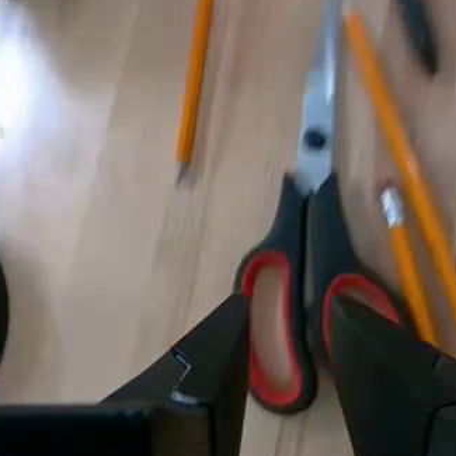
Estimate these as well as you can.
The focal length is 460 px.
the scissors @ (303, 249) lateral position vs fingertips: Right 0.011 m
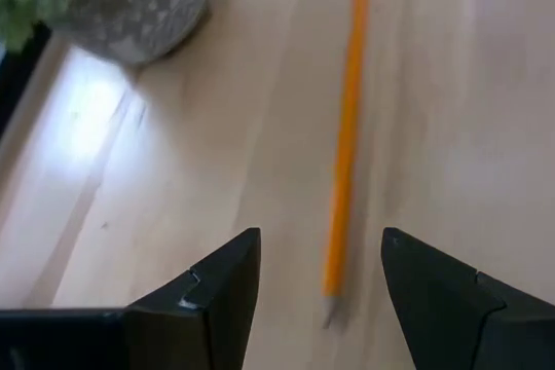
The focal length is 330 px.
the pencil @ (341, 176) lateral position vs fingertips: Right 0.009 m
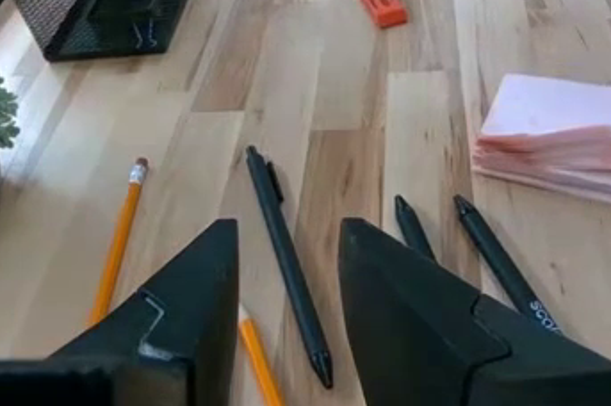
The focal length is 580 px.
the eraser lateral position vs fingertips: Right 0.086 m
